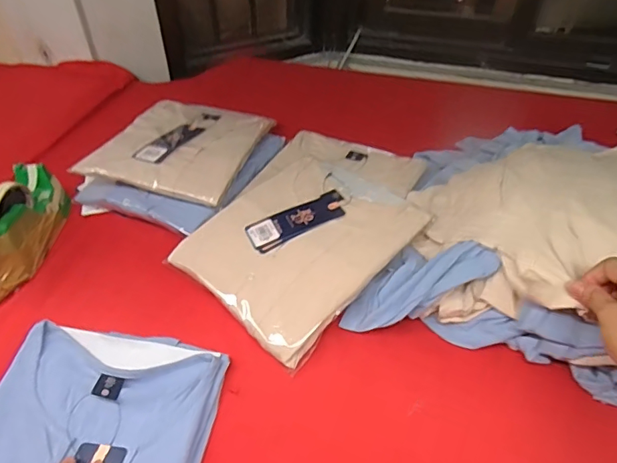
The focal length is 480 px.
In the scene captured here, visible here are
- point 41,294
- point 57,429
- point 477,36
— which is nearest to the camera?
point 57,429

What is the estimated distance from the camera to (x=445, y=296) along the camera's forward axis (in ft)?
1.721

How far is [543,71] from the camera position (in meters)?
1.146

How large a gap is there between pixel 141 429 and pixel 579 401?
16.61 inches

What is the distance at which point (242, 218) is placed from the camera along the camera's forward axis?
611mm

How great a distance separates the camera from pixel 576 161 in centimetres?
61.0

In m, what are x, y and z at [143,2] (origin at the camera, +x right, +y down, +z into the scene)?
(-0.344, -0.478, 0.995)

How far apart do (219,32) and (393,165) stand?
92.1 cm

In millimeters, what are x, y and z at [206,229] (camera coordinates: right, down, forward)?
(-130, -3, 608)

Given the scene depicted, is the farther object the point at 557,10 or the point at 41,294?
the point at 557,10

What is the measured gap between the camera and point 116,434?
44.8 centimetres

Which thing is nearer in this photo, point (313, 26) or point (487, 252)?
point (487, 252)

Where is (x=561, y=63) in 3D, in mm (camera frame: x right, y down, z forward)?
(600, -400, 1133)

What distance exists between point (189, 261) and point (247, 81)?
546 millimetres

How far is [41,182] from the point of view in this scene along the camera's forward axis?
666 mm

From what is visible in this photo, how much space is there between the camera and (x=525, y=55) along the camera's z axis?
1131 mm

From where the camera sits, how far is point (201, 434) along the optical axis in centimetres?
45.5

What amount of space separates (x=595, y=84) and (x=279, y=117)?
0.768m

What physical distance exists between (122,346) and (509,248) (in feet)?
1.393

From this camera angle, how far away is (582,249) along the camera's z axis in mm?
484

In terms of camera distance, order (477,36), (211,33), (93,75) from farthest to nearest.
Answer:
(211,33) > (477,36) > (93,75)

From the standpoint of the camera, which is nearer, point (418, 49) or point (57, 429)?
point (57, 429)

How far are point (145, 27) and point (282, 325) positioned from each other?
802 millimetres
